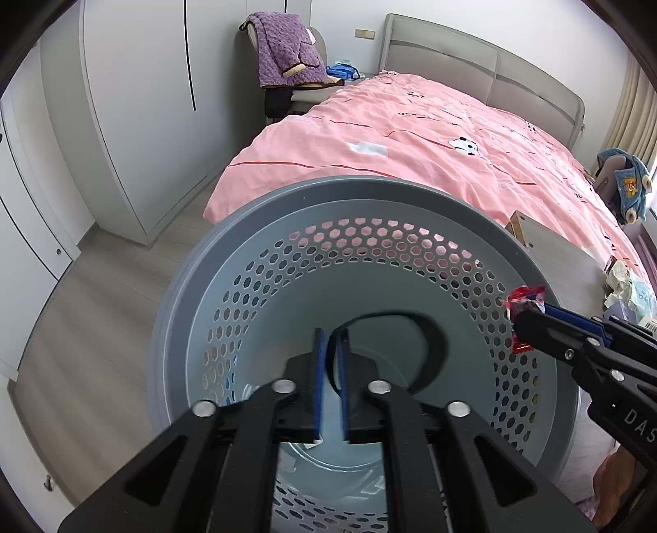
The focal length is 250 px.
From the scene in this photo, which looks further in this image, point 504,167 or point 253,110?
point 253,110

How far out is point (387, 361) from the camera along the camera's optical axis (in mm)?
287

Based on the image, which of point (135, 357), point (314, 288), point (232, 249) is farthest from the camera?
point (135, 357)

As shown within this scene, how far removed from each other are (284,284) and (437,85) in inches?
72.55

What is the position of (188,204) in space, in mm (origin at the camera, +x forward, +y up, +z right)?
(1134, 396, -744)

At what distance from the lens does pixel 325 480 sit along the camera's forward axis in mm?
233

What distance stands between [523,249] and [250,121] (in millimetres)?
1682

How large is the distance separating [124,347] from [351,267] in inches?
37.03

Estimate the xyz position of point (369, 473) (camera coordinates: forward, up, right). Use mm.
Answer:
(248, -246, 50)

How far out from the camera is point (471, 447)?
4.9cm

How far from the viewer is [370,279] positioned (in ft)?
0.82

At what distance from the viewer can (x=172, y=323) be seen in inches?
3.95

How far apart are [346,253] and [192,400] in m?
0.18

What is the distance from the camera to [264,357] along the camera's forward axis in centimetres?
22.2

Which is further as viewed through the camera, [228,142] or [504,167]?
[228,142]

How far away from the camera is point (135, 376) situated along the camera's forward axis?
636mm

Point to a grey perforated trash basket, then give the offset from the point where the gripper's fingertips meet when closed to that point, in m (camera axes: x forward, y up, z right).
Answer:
(255, 230), offset (0.028, 0.067, -0.049)

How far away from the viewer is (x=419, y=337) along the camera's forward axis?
10.34 inches
